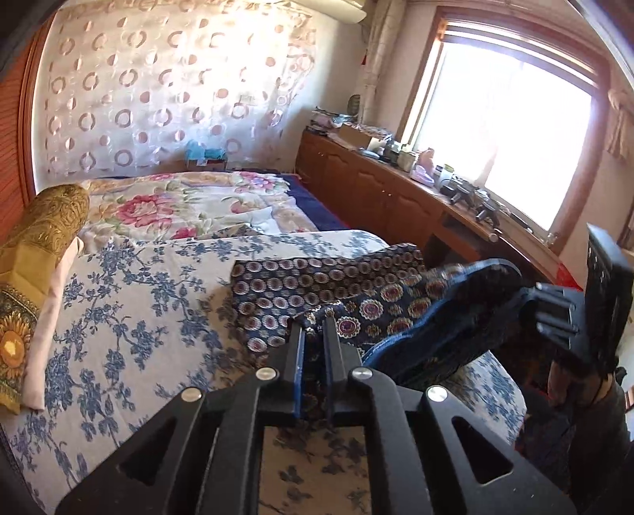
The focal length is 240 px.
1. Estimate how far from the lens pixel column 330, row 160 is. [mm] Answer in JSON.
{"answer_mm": 1764}
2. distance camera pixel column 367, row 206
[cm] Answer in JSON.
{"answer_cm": 156.1}
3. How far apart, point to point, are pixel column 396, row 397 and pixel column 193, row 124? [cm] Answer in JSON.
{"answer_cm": 196.2}
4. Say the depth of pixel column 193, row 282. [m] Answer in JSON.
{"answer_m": 0.256}
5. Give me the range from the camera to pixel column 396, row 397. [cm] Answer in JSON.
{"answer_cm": 6.3}
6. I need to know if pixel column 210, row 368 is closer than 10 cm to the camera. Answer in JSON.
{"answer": false}
